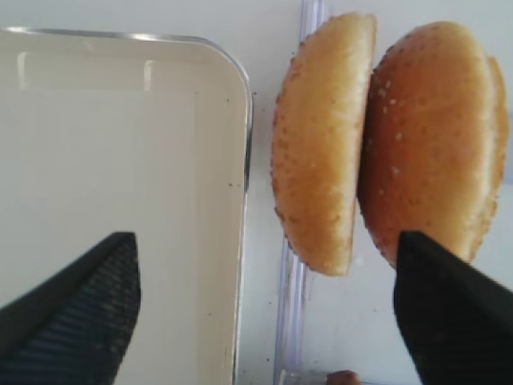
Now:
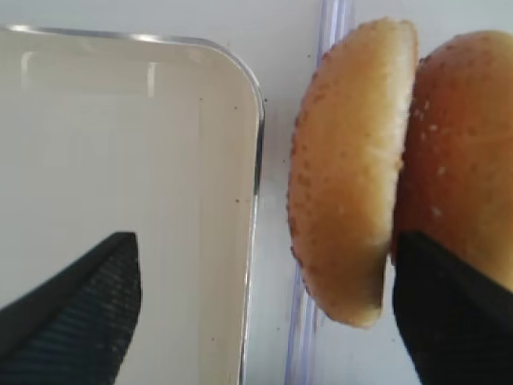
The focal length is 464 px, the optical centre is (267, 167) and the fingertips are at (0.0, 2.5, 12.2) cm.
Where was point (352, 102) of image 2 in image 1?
[320, 76]
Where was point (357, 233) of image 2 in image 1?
[325, 183]
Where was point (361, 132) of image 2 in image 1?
[328, 100]
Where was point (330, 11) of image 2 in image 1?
[310, 14]
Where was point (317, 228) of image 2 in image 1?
[294, 182]
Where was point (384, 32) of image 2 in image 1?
[349, 21]
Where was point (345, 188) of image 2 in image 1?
[315, 145]
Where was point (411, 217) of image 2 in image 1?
[377, 179]
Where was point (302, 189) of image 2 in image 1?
[282, 151]
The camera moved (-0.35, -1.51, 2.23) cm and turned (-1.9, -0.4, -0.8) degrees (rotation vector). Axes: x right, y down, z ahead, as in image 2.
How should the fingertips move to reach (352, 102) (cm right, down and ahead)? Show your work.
Same point in image 1: (320, 76)
Lens distortion: small
Without the rotation = (320, 76) rotated by (1.9, 0.4, 0.8) degrees = (325, 61)
Parallax in y = 61 - 102 = -41 px
Pixels from centre = 61 - 167 = -106 px
Depth = (focal length * move down - pixels from centre * move ahead) / parallax = (464 * (-1.51) - (-106) * 2.23) / (-41) = (-700.64 - (-236.38)) / (-41) = -464.26 / (-41) = 11.3 cm
Right of the camera = (x - centre x) * depth / focal length = (352 - 267) * 11.3 / 464 = 2.1 cm
Down from the camera = (y - centre y) * depth / focal length = (102 - 167) * 11.3 / 464 = -1.6 cm
Offset = (right, down, depth) - fingertips = (2.1, -1.6, 11.3) - (0.0, 2.5, 12.2) = (2.1, -4.1, -0.9) cm
Between the fingers? no
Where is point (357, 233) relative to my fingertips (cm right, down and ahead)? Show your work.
Same point in image 1: (325, 183)
Lens distortion: small
Without the rotation = (325, 183) rotated by (1.9, 0.4, 0.8) degrees = (328, 168)
Parallax in y = 168 - 233 = -65 px
Pixels from centre = 168 - 167 = 1 px
Depth = (focal length * move down - pixels from centre * move ahead) / parallax = (464 * (-1.51) - 1 * 2.23) / (-65) = (-700.64 - 2.23) / (-65) = -702.87 / (-65) = 10.8 cm
Right of the camera = (x - centre x) * depth / focal length = (357 - 267) * 10.8 / 464 = 2.1 cm
Down from the camera = (y - centre y) * depth / focal length = (233 - 167) * 10.8 / 464 = 1.5 cm
Offset = (right, down, depth) - fingertips = (2.1, 1.5, 10.8) - (0.0, 2.5, 12.2) = (2.1, -1.0, -1.4) cm
Between the fingers? maybe
